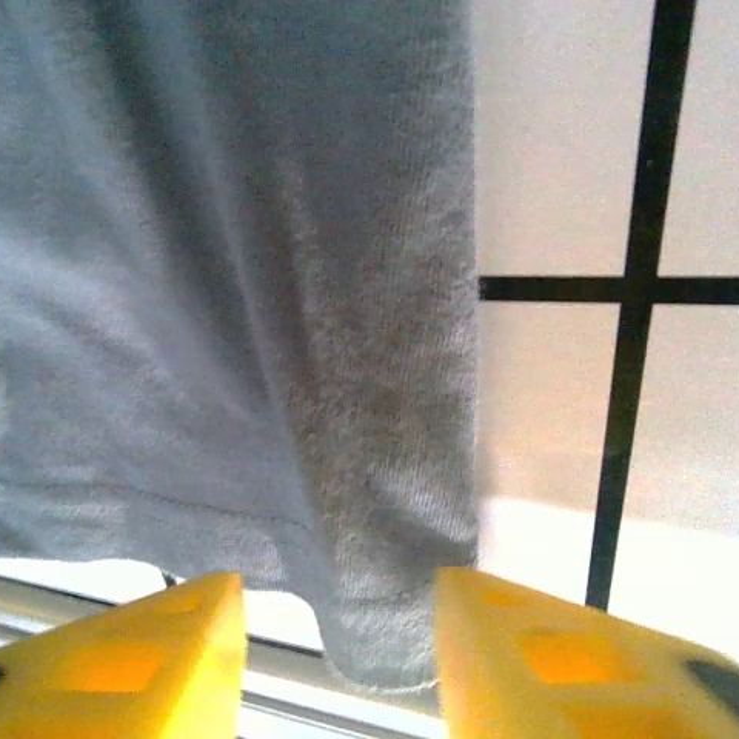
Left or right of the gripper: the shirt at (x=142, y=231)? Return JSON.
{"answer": "left"}

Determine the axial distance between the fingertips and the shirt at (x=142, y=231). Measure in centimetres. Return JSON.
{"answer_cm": 2.1}

